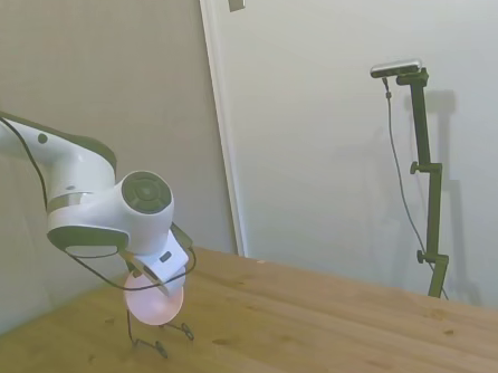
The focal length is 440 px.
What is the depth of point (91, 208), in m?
0.599
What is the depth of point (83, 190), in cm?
61.7
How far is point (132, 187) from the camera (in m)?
0.602
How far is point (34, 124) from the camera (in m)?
0.591
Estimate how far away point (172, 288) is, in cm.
75.0
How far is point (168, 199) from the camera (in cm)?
62.2
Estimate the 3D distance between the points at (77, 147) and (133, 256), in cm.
18.8
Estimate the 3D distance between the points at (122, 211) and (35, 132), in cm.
15.6
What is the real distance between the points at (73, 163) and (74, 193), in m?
0.049
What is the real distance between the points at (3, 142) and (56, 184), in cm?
9.2
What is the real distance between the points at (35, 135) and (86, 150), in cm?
7.7
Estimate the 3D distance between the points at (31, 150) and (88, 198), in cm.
9.9
